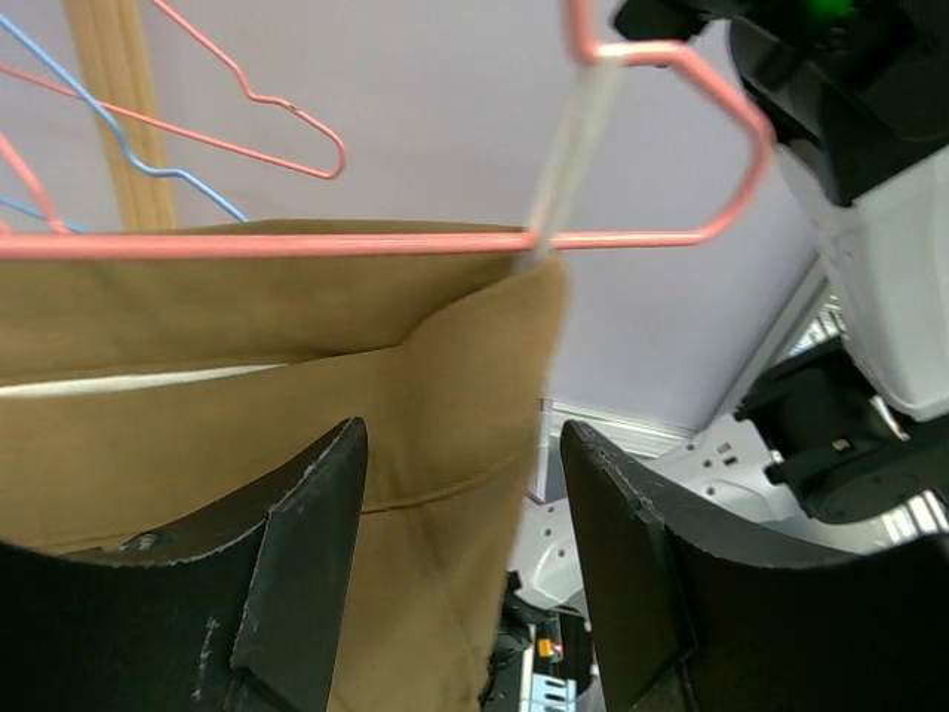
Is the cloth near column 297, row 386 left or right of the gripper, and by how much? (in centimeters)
5.0 centimeters to the left
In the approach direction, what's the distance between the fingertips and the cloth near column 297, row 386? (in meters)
0.020 meters
